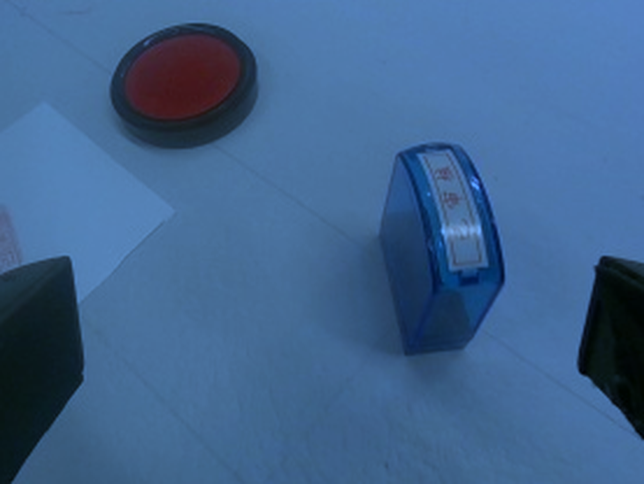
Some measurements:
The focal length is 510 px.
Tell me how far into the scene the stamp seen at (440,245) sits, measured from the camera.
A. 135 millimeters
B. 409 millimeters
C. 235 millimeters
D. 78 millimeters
A

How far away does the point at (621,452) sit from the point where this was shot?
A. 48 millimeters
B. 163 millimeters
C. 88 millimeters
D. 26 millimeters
B

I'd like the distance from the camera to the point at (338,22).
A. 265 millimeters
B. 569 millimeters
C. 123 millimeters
A

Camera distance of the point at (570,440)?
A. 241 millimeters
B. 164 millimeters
B

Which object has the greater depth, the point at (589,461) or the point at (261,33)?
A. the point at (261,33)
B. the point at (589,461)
A

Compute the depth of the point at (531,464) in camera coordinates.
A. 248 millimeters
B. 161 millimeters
B

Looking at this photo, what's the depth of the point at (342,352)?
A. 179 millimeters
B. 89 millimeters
A

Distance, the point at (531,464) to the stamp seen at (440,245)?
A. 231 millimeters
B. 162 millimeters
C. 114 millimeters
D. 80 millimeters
D

